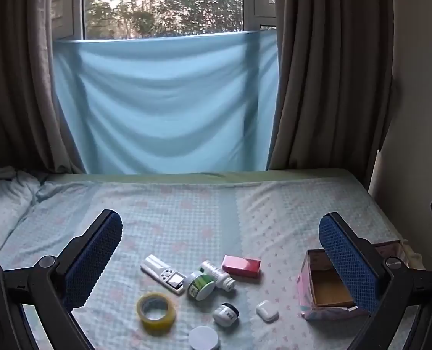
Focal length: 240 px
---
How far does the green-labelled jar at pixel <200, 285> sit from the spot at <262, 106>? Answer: roughly 90.8 centimetres
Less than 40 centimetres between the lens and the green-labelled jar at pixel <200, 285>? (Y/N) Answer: N.
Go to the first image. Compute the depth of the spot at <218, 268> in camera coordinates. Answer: Estimated at 66.7 centimetres.
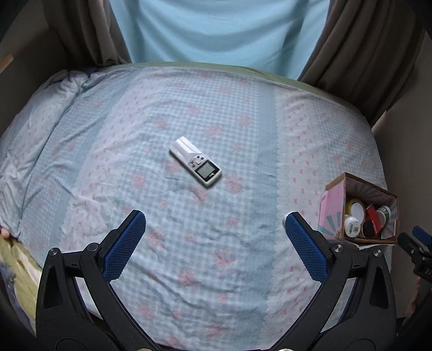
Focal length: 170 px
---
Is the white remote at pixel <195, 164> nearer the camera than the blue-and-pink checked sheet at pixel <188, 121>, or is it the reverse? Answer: The white remote.
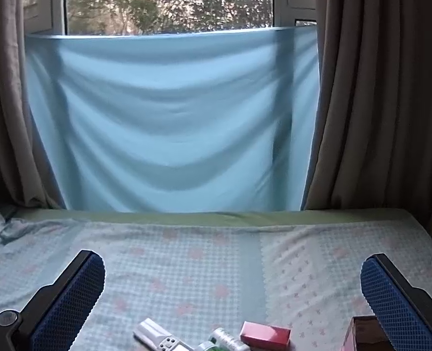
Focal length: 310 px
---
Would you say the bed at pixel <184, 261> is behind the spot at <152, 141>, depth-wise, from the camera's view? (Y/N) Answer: N.
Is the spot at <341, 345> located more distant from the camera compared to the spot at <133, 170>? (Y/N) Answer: N.
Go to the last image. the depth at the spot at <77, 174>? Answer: About 130.2 centimetres from the camera.
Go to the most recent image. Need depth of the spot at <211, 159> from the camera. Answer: The camera is 123.0 centimetres from the spot at <211, 159>.
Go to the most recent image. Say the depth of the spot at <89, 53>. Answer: That's 108.0 centimetres.
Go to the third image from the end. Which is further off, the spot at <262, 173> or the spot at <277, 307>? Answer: the spot at <262, 173>
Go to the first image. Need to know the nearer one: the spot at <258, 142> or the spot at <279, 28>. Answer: The spot at <279, 28>.
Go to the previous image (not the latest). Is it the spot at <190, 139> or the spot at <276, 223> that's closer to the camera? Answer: The spot at <276, 223> is closer to the camera.
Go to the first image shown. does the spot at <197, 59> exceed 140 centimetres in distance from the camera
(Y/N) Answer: N.
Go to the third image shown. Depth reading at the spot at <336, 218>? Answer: The depth is 98.6 centimetres.
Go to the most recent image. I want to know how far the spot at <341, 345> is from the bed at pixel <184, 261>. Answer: They're about 48.2 centimetres apart.
